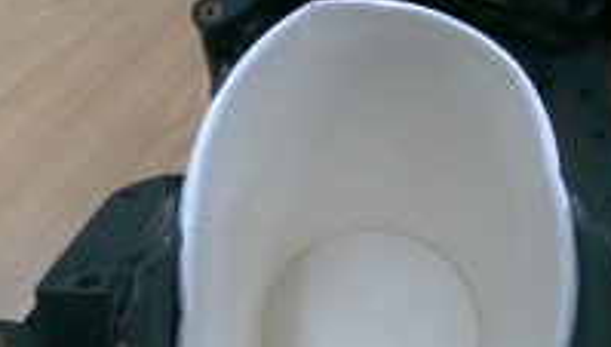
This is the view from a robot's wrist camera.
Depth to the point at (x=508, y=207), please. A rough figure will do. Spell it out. Eleven centimetres.
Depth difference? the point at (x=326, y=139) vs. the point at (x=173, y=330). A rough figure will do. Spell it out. Three centimetres.
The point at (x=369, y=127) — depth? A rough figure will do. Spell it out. Twelve centimetres.
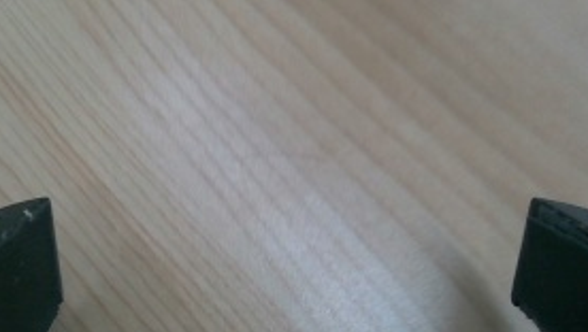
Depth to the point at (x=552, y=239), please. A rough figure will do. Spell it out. Eight centimetres.
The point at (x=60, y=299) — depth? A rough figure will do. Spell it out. Nine centimetres.
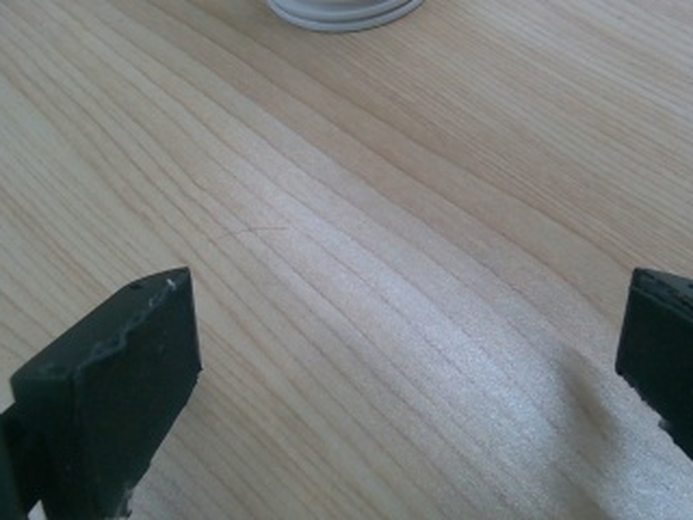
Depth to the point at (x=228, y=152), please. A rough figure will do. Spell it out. Sixteen centimetres.
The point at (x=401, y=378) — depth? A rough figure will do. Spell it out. Eleven centimetres.
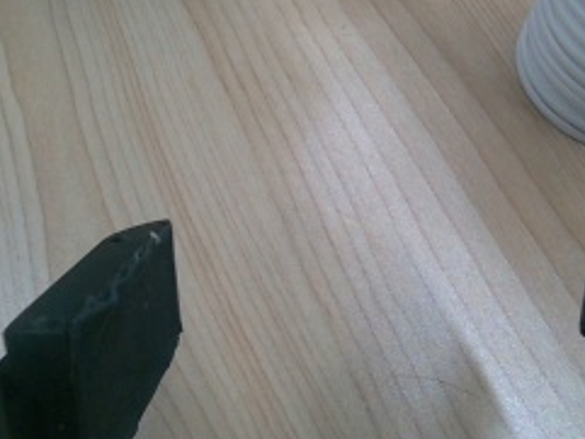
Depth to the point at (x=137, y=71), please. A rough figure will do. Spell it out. Nineteen centimetres.
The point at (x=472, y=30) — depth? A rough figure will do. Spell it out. Nineteen centimetres.
